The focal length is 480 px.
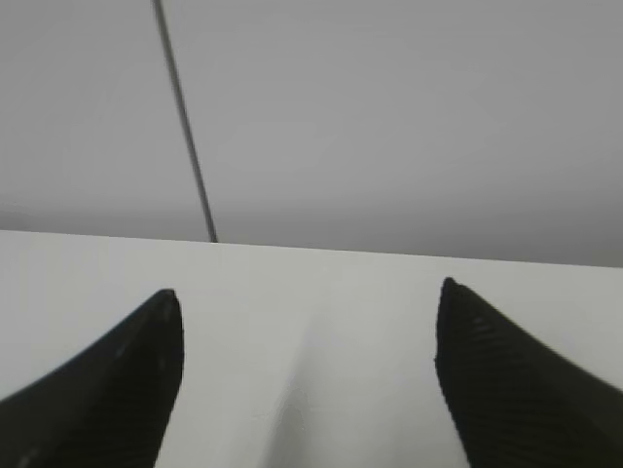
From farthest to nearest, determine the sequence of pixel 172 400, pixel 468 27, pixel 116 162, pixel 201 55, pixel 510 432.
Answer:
pixel 116 162
pixel 201 55
pixel 468 27
pixel 172 400
pixel 510 432

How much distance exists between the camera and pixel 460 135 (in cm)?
23.1

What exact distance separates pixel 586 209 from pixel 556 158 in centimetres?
3.4

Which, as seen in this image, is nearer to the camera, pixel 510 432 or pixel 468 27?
pixel 510 432

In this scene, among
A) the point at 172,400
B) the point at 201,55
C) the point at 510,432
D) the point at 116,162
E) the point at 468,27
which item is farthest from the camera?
the point at 116,162

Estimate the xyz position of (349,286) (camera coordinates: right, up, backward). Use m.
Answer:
(0.018, -0.034, -0.237)

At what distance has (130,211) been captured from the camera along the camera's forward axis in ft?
1.01

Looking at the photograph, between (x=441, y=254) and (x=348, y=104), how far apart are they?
10.4 centimetres

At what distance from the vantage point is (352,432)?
0.17 meters

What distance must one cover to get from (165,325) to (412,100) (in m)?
0.16

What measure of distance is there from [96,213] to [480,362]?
0.933 feet

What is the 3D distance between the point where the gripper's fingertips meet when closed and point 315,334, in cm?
9.6

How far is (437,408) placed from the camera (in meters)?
0.18

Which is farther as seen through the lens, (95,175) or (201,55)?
(95,175)

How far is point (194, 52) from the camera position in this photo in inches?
9.27

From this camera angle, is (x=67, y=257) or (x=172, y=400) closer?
(x=172, y=400)

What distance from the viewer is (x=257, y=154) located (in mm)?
262

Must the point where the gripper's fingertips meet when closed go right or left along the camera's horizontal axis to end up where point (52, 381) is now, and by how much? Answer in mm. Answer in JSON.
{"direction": "left", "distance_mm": 41}

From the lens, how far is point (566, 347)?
192 mm

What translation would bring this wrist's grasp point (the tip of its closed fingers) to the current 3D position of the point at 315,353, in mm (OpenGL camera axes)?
(2, -33, -83)

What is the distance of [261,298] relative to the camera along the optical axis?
0.776 ft

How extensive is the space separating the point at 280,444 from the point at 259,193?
143 millimetres

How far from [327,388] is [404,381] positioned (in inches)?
1.19

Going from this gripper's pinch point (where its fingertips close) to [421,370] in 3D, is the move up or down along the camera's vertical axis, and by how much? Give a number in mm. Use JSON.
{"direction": "down", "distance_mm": 36}

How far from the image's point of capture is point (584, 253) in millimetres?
257

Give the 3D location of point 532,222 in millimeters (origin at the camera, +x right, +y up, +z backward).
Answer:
(115, -3, -251)

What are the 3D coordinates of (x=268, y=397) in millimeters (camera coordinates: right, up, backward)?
(-18, -71, -189)
